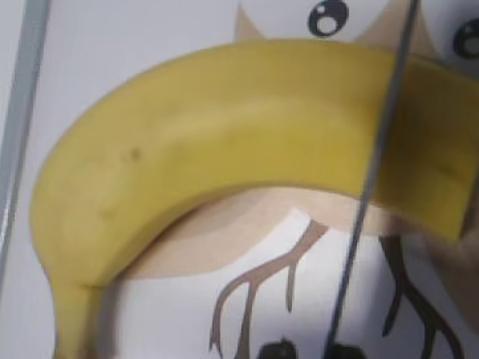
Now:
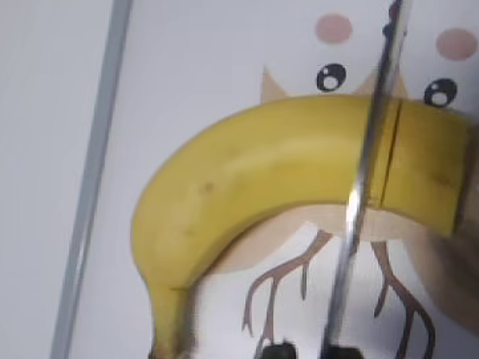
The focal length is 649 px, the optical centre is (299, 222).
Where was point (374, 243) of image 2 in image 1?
[384, 238]
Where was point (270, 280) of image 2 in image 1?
[245, 285]
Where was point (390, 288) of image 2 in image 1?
[405, 298]
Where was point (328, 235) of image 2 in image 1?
[322, 227]
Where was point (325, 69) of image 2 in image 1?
[321, 6]
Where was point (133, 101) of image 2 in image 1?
[66, 48]
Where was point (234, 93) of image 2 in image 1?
[199, 38]
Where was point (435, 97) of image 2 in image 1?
[469, 43]
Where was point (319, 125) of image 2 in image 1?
[314, 76]
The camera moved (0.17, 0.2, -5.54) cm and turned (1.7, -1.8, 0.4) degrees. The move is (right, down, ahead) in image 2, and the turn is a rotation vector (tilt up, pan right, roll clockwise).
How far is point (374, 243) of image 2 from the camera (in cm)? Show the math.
Match in image 1: (384, 238)
Lens distortion: small
Corrected for the turn = (384, 238) rotated by (-1.7, 1.8, -0.4) degrees = (405, 257)
Disparity in x = 405 - 374 = 31 px
Pixels from centre = 405 - 299 = 106 px
Depth = (focal length · move right - pixels from centre · move ahead) / disparity = (649 · 0.17 - 106 · (-5.54)) / 31 = (110.33 - (-587.24)) / 31 = 697.57 / 31 = 22.5 cm
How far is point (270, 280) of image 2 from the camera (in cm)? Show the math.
Match in image 1: (245, 285)
Lens distortion: small
Corrected for the turn = (245, 285) rotated by (-1.7, 1.8, -0.4) degrees = (266, 305)
Disparity in y = 305 - 280 = 25 px
Pixels from centre = 305 - 222 = 83 px
Depth = (focal length · move down - pixels from centre · move ahead) / disparity = (649 · 0.2 - 83 · (-5.54)) / 25 = (129.8 - (-459.82)) / 25 = 589.62 / 25 = 23.6 cm
